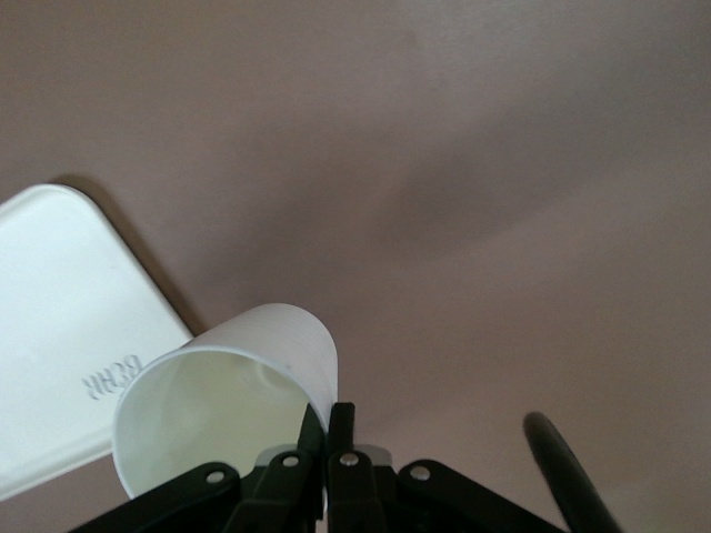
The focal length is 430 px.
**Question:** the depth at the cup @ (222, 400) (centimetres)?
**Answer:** 20.2 centimetres.

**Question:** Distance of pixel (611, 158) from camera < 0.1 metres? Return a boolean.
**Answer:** False

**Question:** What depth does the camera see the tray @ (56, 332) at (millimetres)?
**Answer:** 357 millimetres.

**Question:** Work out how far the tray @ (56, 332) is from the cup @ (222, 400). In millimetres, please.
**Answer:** 244 millimetres.

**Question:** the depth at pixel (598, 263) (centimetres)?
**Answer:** 32.1 centimetres.

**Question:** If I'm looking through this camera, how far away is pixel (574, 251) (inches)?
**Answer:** 12.5 inches.

